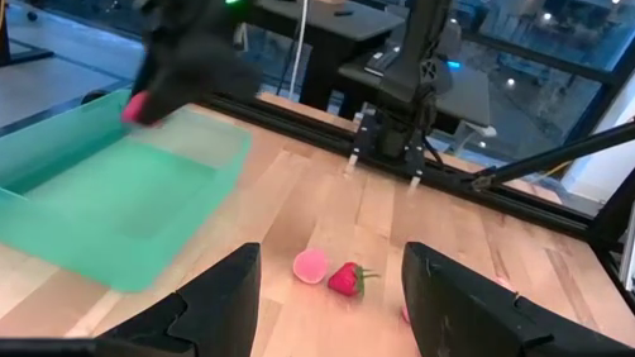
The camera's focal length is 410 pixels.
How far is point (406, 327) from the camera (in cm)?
39.5
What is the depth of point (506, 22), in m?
2.935
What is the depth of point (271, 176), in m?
0.569
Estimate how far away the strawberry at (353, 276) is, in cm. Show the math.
Actual size ≈ 3.1 cm
Edge pixels: (345, 294), (359, 266)
Size in the image = √((359 - 345)² + (294 - 266)²) = 31 px
Distance = focal length · actual size / size in the image = 410 · 3.1 / 31 = 41.0 cm
